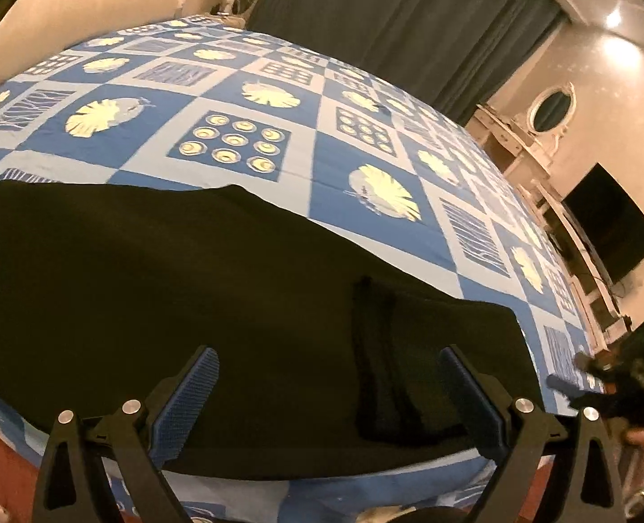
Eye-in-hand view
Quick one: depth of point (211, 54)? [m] 0.578 m.
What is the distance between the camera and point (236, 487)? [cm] 12.5 cm.
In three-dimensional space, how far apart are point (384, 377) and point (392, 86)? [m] 1.556 m.
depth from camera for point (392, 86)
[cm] 127.0 cm.
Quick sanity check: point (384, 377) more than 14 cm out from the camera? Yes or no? Yes.
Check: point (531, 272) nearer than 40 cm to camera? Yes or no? No.
